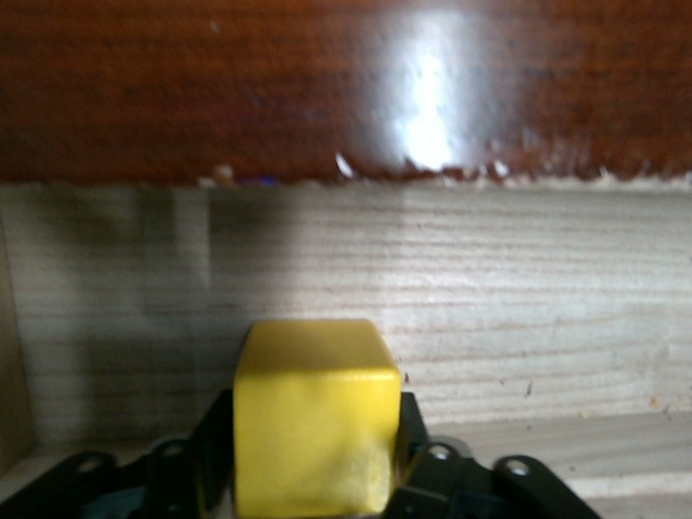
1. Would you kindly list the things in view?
A yellow block, black gripper fingers, a glossy dark reddish-brown wooden edge and a pale wooden surface are in view.
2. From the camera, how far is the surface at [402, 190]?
about 0.165 m
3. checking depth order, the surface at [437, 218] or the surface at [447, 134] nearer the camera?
the surface at [447, 134]
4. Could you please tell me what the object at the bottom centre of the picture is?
A yellow block
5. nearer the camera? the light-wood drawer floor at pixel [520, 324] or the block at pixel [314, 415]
the block
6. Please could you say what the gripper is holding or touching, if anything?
A yellow block
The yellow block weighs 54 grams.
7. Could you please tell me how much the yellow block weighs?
The yellow block weighs 54 grams.
